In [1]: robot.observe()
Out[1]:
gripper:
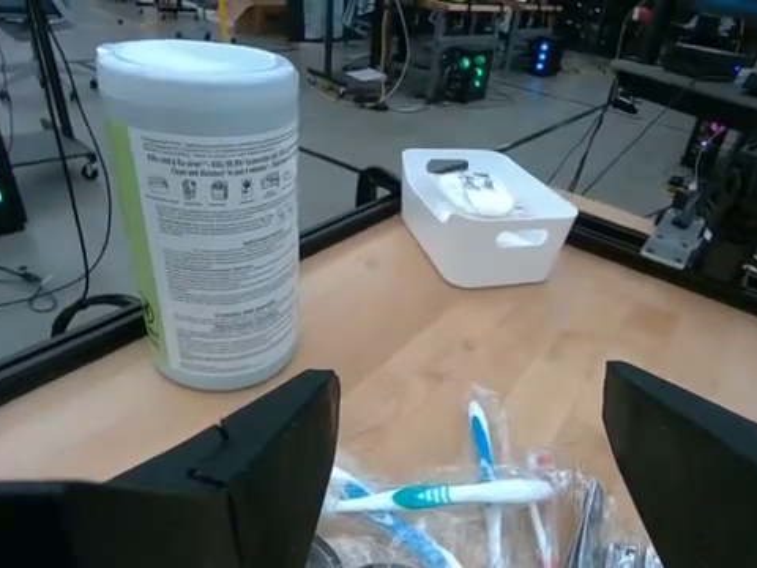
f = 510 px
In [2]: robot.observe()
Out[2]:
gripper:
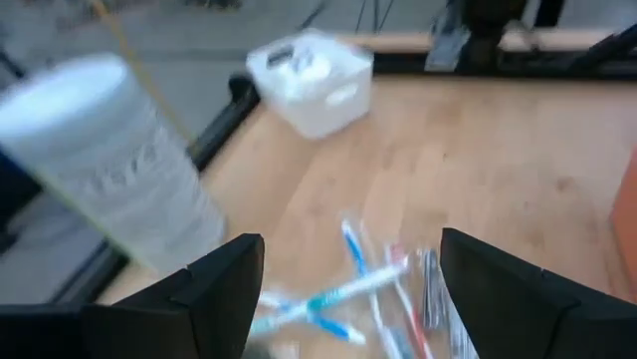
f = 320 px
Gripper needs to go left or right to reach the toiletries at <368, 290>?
Right.
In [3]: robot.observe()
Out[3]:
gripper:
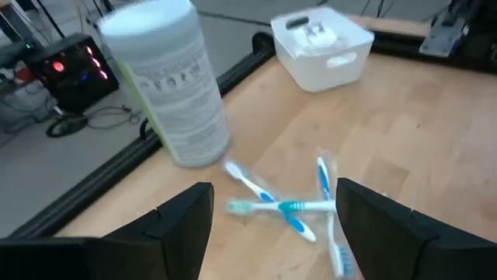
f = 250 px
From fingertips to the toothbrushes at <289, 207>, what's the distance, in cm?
Approx. 21.0 cm.
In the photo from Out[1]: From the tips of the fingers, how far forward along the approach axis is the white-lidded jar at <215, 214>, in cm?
Approx. 18.7 cm.
